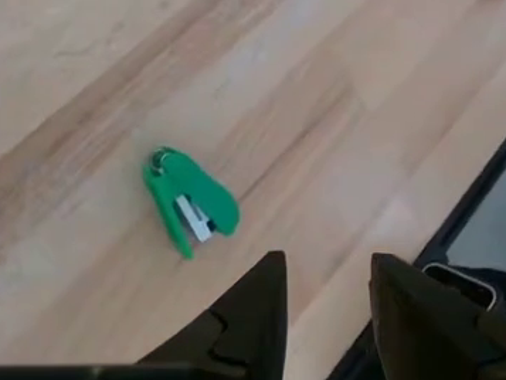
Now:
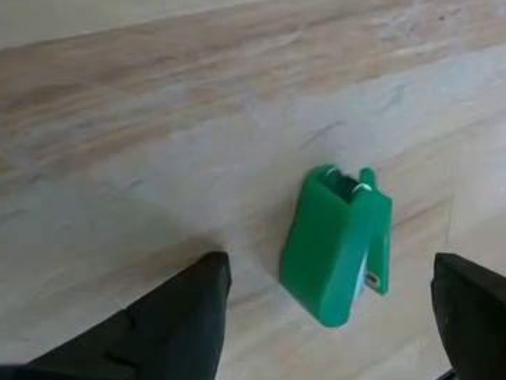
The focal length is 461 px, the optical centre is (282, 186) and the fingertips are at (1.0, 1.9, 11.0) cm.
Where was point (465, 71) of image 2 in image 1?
[301, 4]
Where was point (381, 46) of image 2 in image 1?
[228, 24]
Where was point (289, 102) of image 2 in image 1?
[188, 84]
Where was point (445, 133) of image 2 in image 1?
[315, 47]
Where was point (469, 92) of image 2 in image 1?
[315, 13]
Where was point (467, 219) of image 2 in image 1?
[376, 93]
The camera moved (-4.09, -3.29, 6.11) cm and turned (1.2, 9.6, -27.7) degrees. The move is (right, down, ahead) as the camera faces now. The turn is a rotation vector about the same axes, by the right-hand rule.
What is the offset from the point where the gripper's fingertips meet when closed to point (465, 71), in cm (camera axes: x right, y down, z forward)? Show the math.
Match in image 1: (301, 4)
Lens distortion: small
With the camera's turn undone = (301, 4) rotated by (-1.2, -9.6, 27.7) degrees = (306, 27)
Parallax in x = 306 − 465 = -159 px
Pixels from centre = 306 − 282 = 24 px
Depth = (focal length × move right − pixels from centre × move ahead) ÷ parallax = (461 × (-4.09) − 24 × 6.11) ÷ (-159) = (-1885.49 − 146.64) ÷ (-159) = -2032.13 ÷ (-159) = 12.8 cm
Right of the camera = (x − centre x) × depth ÷ focal length = (465 − 282) × 12.8 ÷ 461 = 5.1 cm
Down from the camera = (y − centre y) × depth ÷ focal length = (71 − 186) × 12.8 ÷ 461 = -3.2 cm
Offset = (right, down, depth) − fingertips = (5.1, -3.2, 12.8) − (1.0, 1.9, 11.0) = (4.1, -5.1, 1.8) cm
Between the fingers? no
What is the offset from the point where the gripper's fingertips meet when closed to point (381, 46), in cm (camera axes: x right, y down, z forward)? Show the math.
Match in image 1: (228, 24)
Lens distortion: small
With the camera's turn undone = (228, 24) rotated by (-1.2, -9.6, 27.7) degrees = (233, 6)
Parallax in x = 233 − 381 = -148 px
Pixels from centre = 233 − 282 = -49 px
Depth = (focal length × move right − pixels from centre × move ahead) ÷ parallax = (461 × (-4.09) − (-49) × 6.11) ÷ (-148) = (-1885.49 − (-299.39)) ÷ (-148) = -1586.1 ÷ (-148) = 10.7 cm
Right of the camera = (x − centre x) × depth ÷ focal length = (381 − 282) × 10.7 ÷ 461 = 2.3 cm
Down from the camera = (y − centre y) × depth ÷ focal length = (46 − 186) × 10.7 ÷ 461 = -3.2 cm
Offset = (right, down, depth) − fingertips = (2.3, -3.2, 10.7) − (1.0, 1.9, 11.0) = (1.3, -5.1, -0.3) cm
Between the fingers? no
